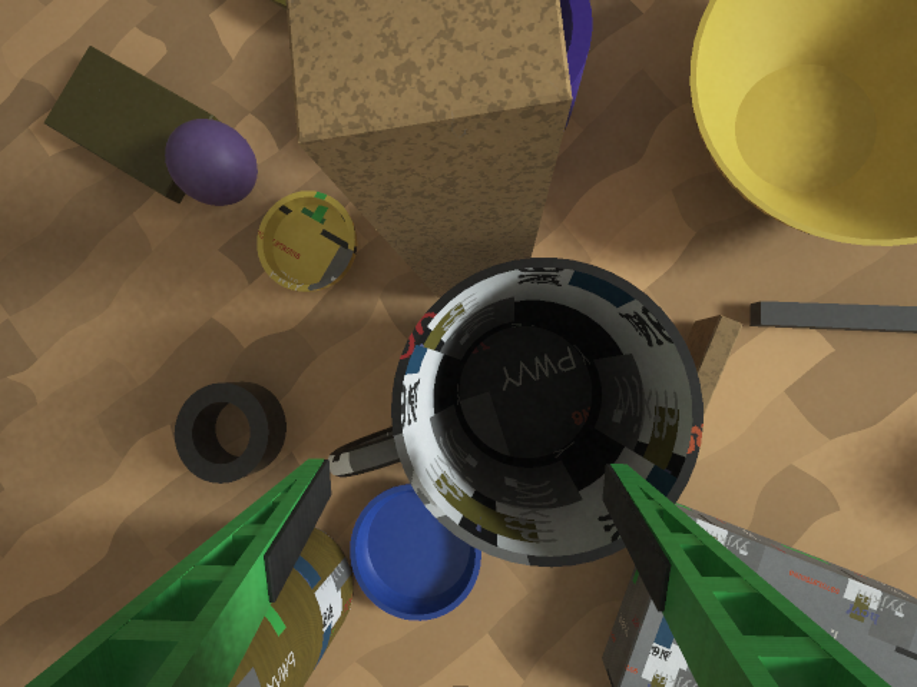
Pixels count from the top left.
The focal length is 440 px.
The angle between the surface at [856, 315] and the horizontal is 0 degrees.
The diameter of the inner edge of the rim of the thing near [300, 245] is 4.9 cm.
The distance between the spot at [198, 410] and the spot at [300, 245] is 10.3 cm.
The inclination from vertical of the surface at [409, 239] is 0 degrees.
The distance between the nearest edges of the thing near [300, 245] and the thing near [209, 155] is 1.4 cm.
